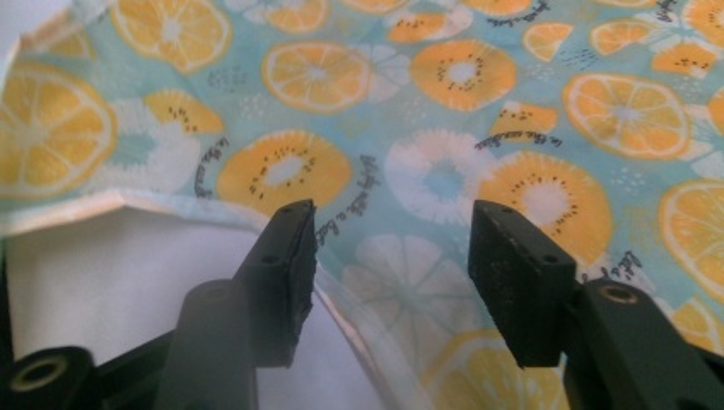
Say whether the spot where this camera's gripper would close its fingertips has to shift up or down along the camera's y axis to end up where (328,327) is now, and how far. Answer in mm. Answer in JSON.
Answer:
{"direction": "down", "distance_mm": 29}

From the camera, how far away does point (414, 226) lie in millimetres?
132

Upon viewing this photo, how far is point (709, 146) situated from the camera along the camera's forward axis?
5.72 inches

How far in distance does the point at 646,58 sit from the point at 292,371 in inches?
8.00

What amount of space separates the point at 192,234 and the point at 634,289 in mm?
126

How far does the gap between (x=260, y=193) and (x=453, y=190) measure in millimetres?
73

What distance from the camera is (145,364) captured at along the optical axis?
0.060m

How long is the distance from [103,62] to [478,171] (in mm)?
192

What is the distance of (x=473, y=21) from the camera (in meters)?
0.191

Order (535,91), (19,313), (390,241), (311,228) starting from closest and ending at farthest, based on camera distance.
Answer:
(311,228) → (390,241) → (19,313) → (535,91)

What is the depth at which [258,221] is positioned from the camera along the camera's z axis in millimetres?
128

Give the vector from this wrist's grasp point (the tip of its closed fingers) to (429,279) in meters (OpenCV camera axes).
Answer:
(0.010, 0.014, -0.009)

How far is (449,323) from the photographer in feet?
0.318

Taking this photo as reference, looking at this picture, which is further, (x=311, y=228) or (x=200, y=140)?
(x=200, y=140)

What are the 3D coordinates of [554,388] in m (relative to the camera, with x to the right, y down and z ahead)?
(0.046, 0.044, 0.089)

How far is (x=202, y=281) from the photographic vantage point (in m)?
0.120

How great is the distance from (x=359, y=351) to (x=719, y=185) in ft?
0.476

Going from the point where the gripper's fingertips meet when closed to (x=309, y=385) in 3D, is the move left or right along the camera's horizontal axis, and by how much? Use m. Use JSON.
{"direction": "left", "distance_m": 0.025}

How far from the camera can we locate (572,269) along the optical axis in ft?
0.221

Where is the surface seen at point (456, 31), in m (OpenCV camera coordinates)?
(0.048, -0.088, 0.188)

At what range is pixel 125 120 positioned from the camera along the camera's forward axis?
0.169 meters

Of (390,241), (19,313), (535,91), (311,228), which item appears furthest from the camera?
(535,91)

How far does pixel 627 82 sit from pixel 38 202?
10.18 inches

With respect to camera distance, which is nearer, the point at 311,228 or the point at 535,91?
the point at 311,228

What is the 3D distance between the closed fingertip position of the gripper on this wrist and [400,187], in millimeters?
34

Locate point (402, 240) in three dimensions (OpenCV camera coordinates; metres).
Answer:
(0.012, 0.011, 0.114)

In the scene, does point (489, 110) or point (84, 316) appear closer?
point (84, 316)
